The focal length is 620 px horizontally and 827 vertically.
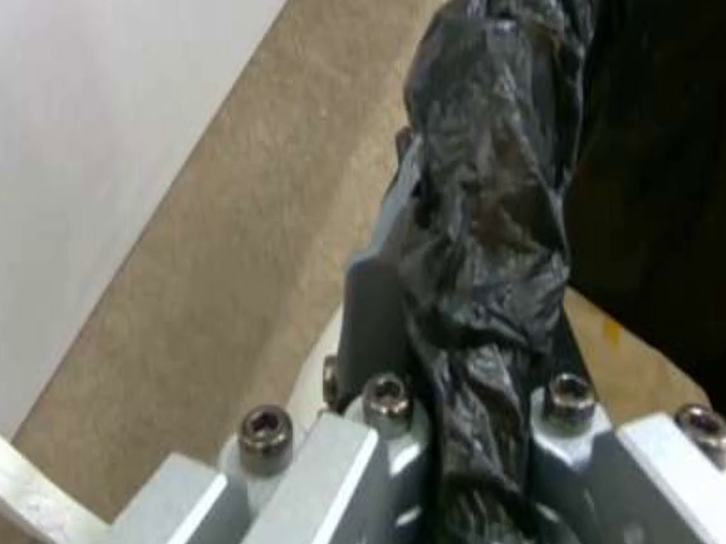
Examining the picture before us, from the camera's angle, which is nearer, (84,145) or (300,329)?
(84,145)

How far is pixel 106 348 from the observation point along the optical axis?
0.544 m

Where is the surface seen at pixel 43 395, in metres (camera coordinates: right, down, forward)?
(-0.266, 0.077, 0.521)

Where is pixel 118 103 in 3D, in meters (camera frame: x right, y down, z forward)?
(-0.178, -0.093, 0.452)

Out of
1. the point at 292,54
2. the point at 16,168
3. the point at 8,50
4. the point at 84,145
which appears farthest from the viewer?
the point at 292,54

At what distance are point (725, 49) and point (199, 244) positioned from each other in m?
0.498

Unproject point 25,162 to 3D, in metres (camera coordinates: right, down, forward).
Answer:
(-0.202, -0.049, 0.372)

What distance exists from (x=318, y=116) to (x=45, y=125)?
34.4 cm

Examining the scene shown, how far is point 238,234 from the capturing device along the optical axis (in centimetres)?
61.1

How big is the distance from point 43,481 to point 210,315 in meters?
0.181

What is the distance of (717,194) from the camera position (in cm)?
20.6

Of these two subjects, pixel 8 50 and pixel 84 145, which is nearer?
pixel 8 50

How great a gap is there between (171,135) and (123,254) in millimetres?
92

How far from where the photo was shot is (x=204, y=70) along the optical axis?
0.576 meters

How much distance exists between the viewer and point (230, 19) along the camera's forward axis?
1.923ft

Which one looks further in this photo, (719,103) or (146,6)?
(146,6)

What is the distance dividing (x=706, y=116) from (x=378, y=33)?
0.597 meters

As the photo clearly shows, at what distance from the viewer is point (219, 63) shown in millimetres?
602

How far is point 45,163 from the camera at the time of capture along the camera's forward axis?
1.290 feet

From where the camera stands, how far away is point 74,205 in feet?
1.463

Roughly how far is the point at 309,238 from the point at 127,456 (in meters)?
0.228

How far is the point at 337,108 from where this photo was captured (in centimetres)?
69.4

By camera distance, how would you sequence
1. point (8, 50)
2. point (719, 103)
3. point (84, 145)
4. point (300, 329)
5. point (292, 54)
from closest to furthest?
point (719, 103) < point (8, 50) < point (84, 145) < point (300, 329) < point (292, 54)
